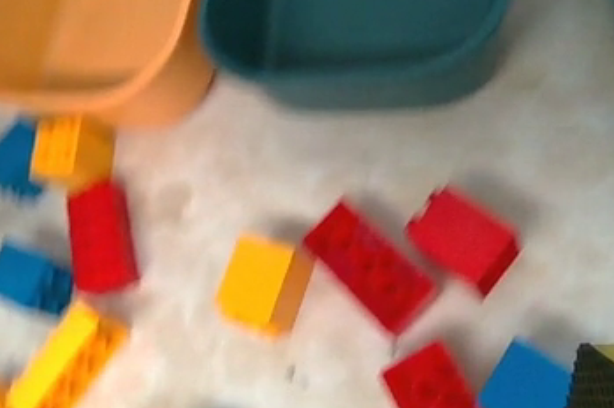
If a vertical line is drawn on the image halfway between the blue plastic brick at pixel 523,396 and the yellow-orange lego at pixel 264,282, is the blue plastic brick at pixel 523,396 to its left or right?
Answer:
right
A list of the two items meant to run from left to right was accidentally written right to left. Which item heads that mistaken list, the red lego at pixel 382,278 or the blue plastic brick at pixel 523,396?
Answer:
the blue plastic brick
If this picture were rotated 90 degrees clockwise, which of the blue plastic brick at pixel 523,396 or the red lego at pixel 382,278 would be further left?
Answer:
the blue plastic brick
If the left side of the image is trimmed away right up to the gripper, is the small red plastic brick at pixel 456,233 removed?
Answer:
no
